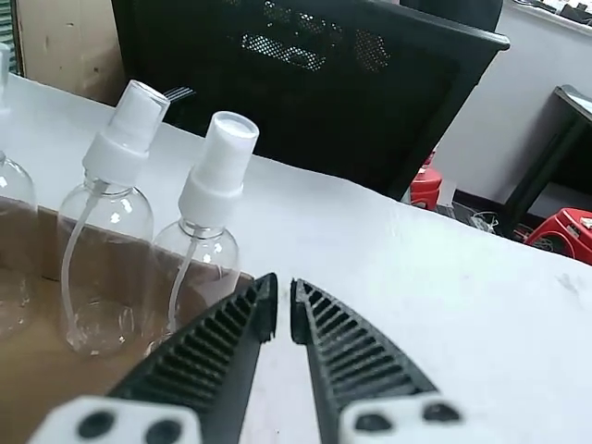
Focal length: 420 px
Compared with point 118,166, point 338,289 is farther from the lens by 15.3 cm.
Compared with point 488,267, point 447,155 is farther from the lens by 133.8 cm.
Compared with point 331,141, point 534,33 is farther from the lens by 86.9 cm.
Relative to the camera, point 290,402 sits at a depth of 25.2 cm.
